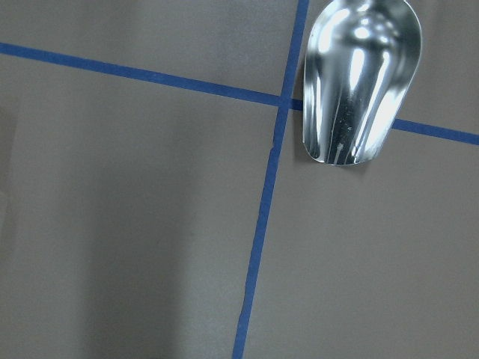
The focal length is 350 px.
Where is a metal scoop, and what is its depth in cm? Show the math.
Pixel: (359, 82)
Edges: (303, 80), (410, 84)
Apparent size = √((410 - 303)² + (84 - 80)²) = 107 px
Actual size ≈ 8.9 cm
Distance = focal length × actual size / apparent size = 350 × 8.9 / 107 = 29.1 cm
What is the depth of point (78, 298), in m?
0.32
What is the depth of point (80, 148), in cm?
31.6
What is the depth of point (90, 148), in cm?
31.6
